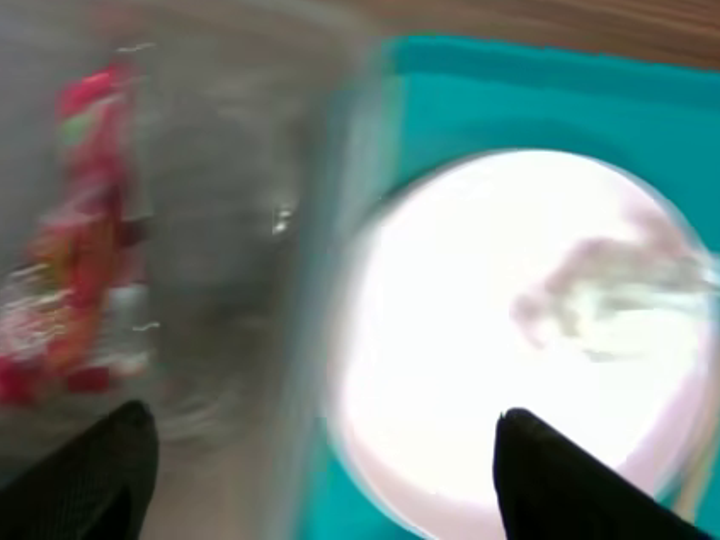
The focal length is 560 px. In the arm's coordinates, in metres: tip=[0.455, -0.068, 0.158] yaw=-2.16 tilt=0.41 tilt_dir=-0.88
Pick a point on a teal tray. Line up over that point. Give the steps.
Teal tray: at (719, 133)
Where the gripper would land: (283, 289)
Offset right in the picture ≈ 0.214 m
Offset up in the picture ≈ 0.074 m
Picture right, in the arm's axes = (cos(yaw), sin(yaw)) = (cos(-2.16), sin(-2.16)) = (-0.556, -0.831)
Picture up, in the arm's axes = (-sin(yaw), cos(yaw)) = (0.831, -0.556)
Move = offset right × picture right + offset up × picture up = 0.214 × (-0.556, -0.831) + 0.074 × (0.831, -0.556) = (-0.057, -0.219) m
New position = tip + move = (0.455, -0.068) + (-0.057, -0.219) = (0.398, -0.287) m
Length of the move = √((-0.057)² + (-0.219)²) = 0.226 m
Lined up already (within 0.02 m)? 0.226 ≥ 0.02, so no
